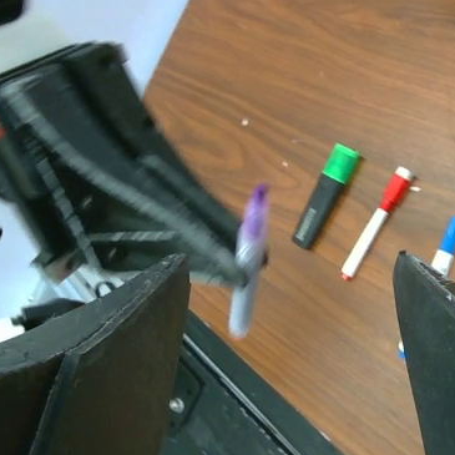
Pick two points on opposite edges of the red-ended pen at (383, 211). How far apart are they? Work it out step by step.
Actual span ≈ 11.1 cm
Edge pixels: (346, 280), (407, 170)
Span in the image = √((407 − 346)² + (280 − 170)²) = 126 px
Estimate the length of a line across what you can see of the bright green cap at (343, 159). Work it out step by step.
Actual span ≈ 3.2 cm
Edge pixels: (334, 178), (349, 148)
Span in the image = √((349 − 334)² + (178 − 148)²) = 34 px
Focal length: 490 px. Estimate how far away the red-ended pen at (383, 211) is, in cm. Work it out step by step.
Distance = focal length × actual span ÷ span in the image = 490 × 11.1 ÷ 126 = 43.2 cm
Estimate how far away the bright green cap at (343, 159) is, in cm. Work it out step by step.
Distance = focal length × actual span ÷ span in the image = 490 × 3.2 ÷ 34 = 46.1 cm
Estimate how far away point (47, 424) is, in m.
0.065
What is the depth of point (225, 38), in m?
0.635
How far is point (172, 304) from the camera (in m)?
0.128
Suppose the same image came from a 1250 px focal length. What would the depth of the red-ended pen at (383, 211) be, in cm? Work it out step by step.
Distance = focal length × actual span ÷ span in the image = 1250 × 11.1 ÷ 126 = 110.1 cm
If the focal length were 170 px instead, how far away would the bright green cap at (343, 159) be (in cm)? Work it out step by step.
Distance = focal length × actual span ÷ span in the image = 170 × 3.2 ÷ 34 = 16.0 cm
